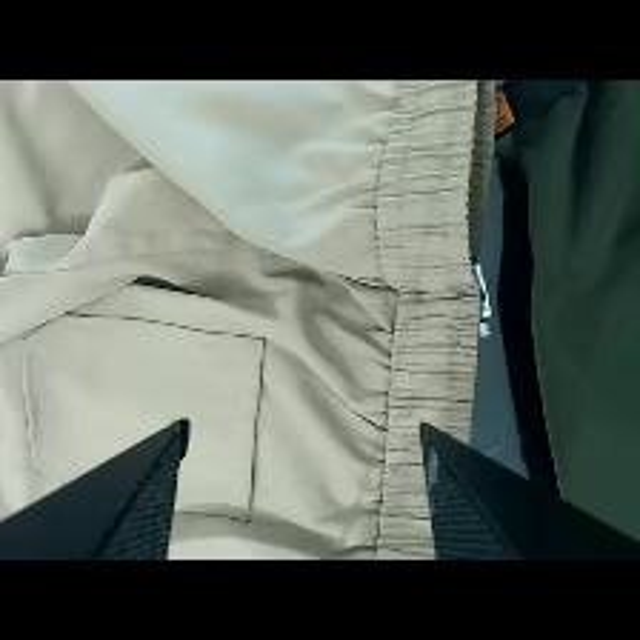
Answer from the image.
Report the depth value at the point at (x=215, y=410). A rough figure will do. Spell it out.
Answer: Forty-three centimetres.
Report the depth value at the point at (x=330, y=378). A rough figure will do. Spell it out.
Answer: Forty-two centimetres.
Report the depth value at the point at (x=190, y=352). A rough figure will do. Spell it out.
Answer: Forty-three centimetres.
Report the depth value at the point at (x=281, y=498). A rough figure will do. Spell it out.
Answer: Forty-two centimetres.
